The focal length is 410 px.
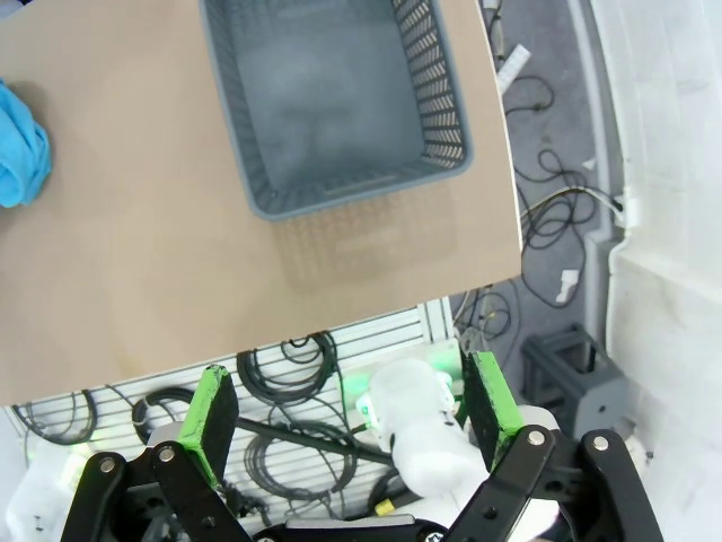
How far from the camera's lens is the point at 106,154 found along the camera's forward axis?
17.13 inches

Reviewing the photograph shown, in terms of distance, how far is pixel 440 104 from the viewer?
0.406m

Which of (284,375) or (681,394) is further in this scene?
(681,394)

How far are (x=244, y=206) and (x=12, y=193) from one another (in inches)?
12.18

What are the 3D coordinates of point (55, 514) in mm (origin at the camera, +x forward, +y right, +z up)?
(570, -629, -482)

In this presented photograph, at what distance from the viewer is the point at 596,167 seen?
1.484 m

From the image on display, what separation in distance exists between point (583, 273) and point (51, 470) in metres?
1.990

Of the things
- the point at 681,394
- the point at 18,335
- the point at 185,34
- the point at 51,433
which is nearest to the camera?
the point at 185,34

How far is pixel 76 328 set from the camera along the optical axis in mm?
498

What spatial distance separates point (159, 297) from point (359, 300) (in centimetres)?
27.0

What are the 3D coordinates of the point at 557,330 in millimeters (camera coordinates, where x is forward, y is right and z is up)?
(1725, 904, -229)

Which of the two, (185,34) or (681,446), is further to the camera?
(681,446)

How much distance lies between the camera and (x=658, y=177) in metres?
1.220

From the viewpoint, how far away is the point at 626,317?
1512mm

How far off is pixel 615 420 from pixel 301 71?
1.705 meters

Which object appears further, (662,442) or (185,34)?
(662,442)

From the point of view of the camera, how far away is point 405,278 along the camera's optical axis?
545mm

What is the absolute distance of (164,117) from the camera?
1.426 feet

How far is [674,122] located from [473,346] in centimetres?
120.3

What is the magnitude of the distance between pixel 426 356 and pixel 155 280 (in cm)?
48.6

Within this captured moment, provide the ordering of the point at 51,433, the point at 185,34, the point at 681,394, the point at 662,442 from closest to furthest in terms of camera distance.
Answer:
1. the point at 185,34
2. the point at 51,433
3. the point at 681,394
4. the point at 662,442

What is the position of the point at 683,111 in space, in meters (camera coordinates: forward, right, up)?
(0.995, 1.099, 0.575)

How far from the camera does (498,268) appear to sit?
22.02 inches
